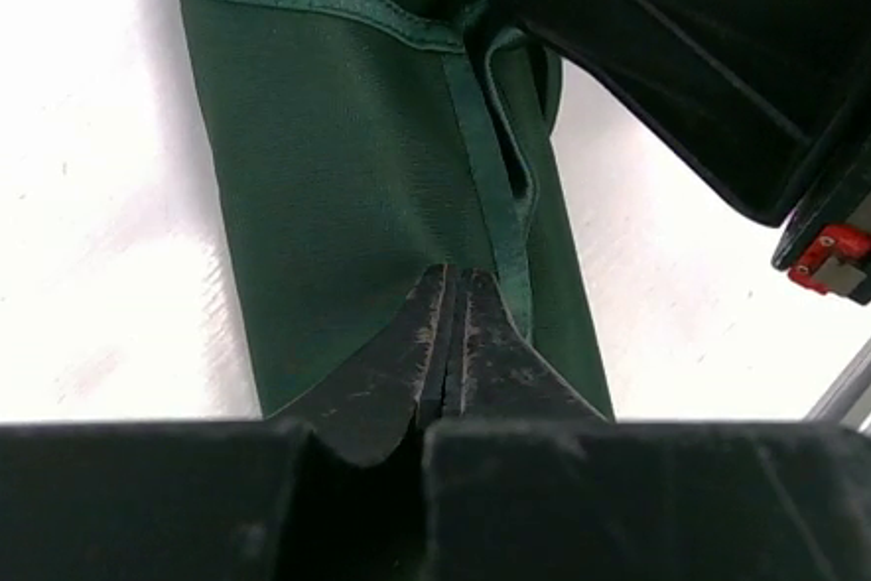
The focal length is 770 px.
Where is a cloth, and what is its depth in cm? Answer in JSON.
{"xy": [377, 111], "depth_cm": 16.2}
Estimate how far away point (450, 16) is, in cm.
17.3
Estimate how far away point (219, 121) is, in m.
0.165
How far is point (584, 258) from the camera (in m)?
0.242
